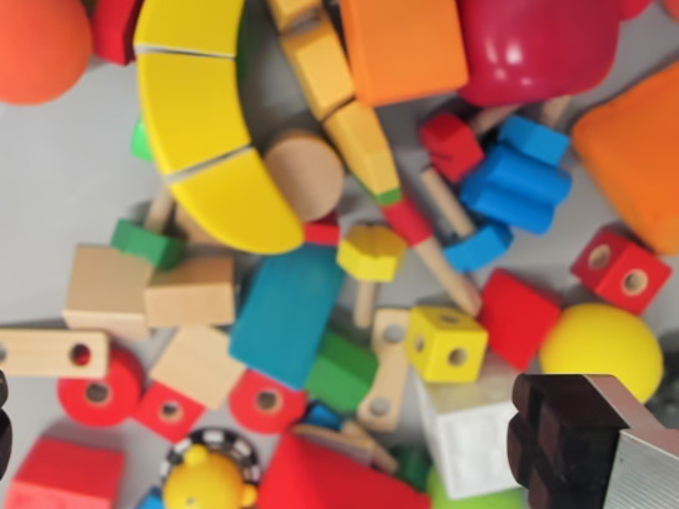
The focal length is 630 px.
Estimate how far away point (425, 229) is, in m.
0.35
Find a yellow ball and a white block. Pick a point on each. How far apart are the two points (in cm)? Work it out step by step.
Yellow ball: pixel (597, 338), depth ≈ 33.2 cm
White block: pixel (467, 414), depth ≈ 34.1 cm
Gap across the image ≈ 7.8 cm
Depth gap = 34.1 - 33.2 = 0.9 cm
Straight-line distance = √(gap across the image² + depth gap²) = √(7.8² + 0.9²) = 7.9 cm
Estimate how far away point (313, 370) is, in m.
0.35
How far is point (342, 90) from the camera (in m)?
0.29
